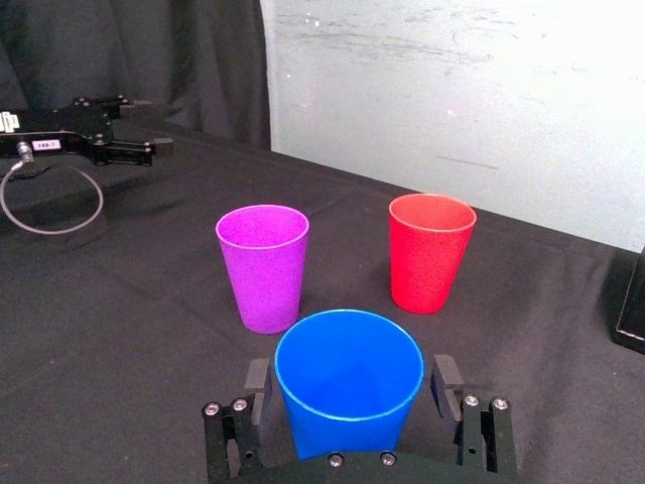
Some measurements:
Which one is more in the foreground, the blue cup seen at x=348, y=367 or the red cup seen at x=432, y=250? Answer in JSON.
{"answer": "blue cup"}
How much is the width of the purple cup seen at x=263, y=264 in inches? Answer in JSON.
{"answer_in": 2.1}
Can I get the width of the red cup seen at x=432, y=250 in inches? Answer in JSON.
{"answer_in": 2.2}
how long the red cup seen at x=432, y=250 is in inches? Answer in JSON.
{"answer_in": 3.8}
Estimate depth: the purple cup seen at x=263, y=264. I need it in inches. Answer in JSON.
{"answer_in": 10.0}
